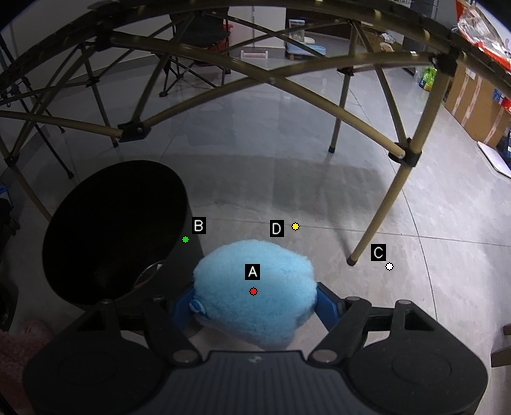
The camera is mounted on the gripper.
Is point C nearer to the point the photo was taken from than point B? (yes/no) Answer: no
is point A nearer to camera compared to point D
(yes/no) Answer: yes
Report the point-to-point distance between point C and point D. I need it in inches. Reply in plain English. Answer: Straight line: 10.0 in.
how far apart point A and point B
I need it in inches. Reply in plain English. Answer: It comes to 5.6 in.
